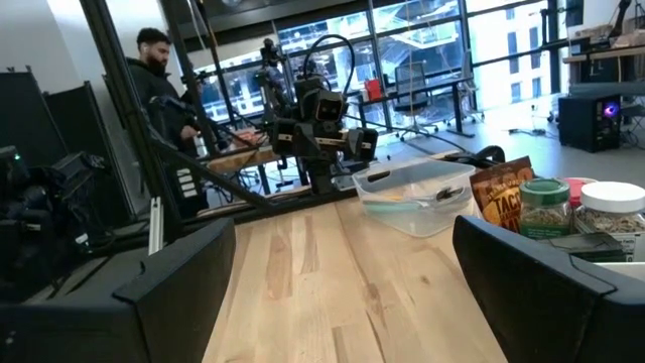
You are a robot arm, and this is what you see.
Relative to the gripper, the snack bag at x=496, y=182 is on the right.
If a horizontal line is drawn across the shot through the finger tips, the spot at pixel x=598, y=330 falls below it.
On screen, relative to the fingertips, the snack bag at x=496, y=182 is higher.
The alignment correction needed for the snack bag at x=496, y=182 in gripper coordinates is 7.7 inches right and 3.3 inches down.
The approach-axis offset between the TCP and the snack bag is 10.5 inches.
